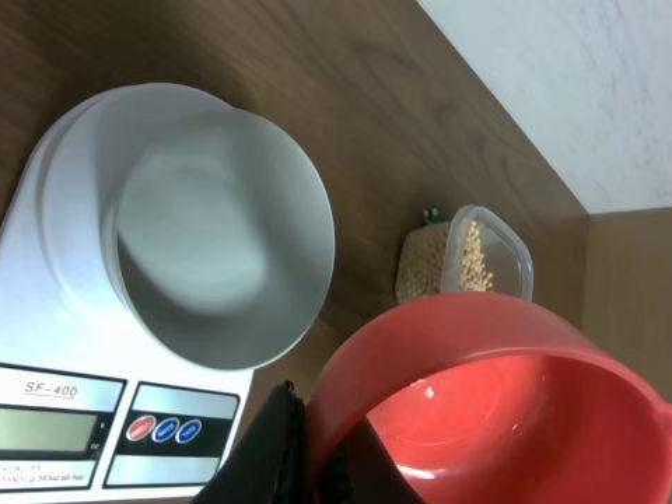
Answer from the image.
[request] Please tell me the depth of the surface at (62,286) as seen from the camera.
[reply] 7.7 inches.
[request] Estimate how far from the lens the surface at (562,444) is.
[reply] 3.9 inches.
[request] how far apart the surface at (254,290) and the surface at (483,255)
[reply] 10.9 inches.
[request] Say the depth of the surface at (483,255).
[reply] 18.0 inches.
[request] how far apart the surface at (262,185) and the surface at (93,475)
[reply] 6.7 inches.
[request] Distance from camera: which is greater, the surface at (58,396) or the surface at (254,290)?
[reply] The surface at (254,290).
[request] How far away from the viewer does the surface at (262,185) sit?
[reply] 9.7 inches.
